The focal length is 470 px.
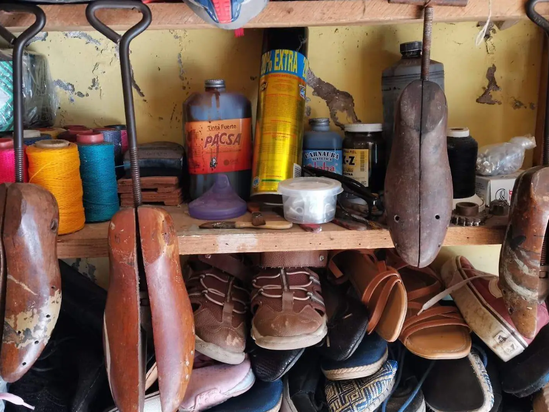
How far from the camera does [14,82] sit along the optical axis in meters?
0.56

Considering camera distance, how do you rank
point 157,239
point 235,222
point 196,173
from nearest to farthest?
1. point 157,239
2. point 235,222
3. point 196,173

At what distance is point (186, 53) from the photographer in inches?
34.8

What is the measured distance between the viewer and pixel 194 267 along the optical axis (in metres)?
0.90

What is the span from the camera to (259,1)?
529 millimetres

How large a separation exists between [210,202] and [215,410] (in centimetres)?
32

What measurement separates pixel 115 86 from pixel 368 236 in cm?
57

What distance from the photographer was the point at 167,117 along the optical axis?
91 centimetres

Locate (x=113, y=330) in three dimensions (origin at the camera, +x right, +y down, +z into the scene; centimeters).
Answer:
(-19, 14, 56)

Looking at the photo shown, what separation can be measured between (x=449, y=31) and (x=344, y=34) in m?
0.20

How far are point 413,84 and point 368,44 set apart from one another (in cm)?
39

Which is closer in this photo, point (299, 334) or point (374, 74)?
point (299, 334)

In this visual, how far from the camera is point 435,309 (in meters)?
0.78

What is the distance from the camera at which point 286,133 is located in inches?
29.6

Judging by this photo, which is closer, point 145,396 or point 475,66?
point 145,396

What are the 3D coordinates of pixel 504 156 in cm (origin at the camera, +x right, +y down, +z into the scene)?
(39, -8, 79)

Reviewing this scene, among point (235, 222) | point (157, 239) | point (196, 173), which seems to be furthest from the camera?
point (196, 173)

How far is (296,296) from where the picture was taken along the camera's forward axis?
2.45 feet

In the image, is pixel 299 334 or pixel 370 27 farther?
pixel 370 27

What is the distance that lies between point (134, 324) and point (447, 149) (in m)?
0.50

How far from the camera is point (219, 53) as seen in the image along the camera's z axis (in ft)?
2.90

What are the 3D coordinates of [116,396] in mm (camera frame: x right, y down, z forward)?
(-186, 225, 568)

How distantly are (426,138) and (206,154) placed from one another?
1.25ft
